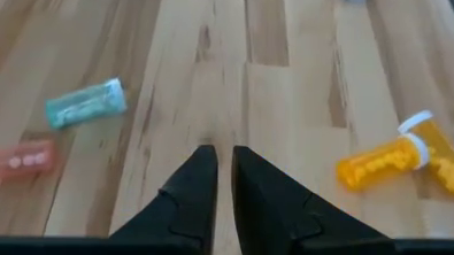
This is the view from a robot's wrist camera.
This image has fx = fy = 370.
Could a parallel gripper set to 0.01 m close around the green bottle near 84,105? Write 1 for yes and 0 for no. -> 0
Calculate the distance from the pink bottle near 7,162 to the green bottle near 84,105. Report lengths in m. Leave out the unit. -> 0.069
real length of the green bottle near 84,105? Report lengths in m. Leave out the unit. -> 0.064
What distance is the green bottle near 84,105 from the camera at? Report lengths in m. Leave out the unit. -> 0.297
